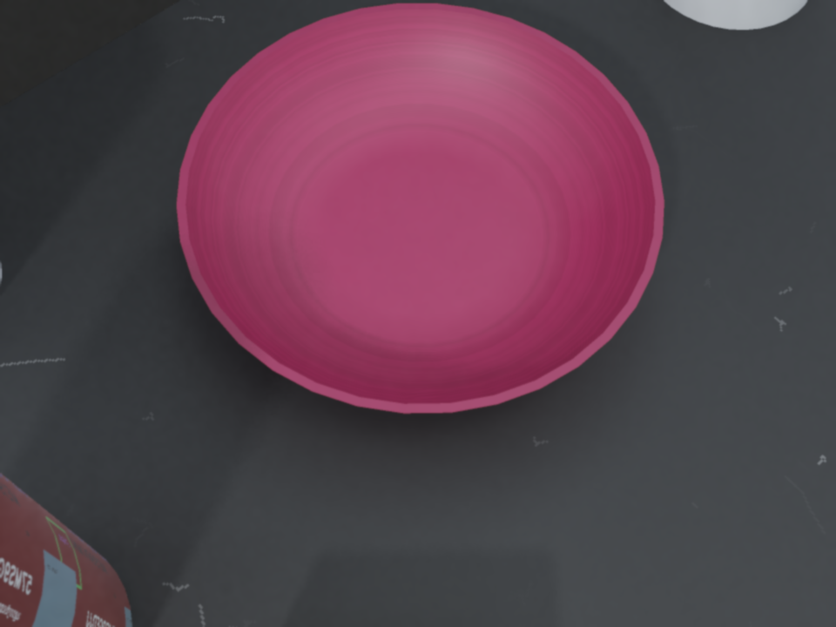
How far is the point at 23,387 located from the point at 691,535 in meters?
0.230

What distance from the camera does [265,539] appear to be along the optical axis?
31.3cm

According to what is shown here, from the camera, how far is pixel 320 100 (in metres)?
0.374

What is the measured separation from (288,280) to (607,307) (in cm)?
11.2

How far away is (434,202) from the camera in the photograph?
36.7 centimetres

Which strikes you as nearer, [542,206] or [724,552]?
[724,552]

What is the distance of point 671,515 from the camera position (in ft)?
1.047

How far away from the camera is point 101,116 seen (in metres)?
0.387

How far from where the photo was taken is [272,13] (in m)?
0.412

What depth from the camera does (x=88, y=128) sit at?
38.4cm

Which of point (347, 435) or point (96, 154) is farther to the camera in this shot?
point (96, 154)

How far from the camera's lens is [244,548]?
0.312 m

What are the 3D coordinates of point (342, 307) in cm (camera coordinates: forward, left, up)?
(34.6, 2.7, 0.2)

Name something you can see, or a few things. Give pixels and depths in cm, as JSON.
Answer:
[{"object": "bowl", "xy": [420, 208], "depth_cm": 36.5}]

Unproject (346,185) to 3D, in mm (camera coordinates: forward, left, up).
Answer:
(369, 27, 48)

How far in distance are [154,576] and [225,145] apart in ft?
0.493

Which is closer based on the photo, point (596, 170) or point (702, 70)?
point (596, 170)

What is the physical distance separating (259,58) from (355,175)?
5.5 centimetres
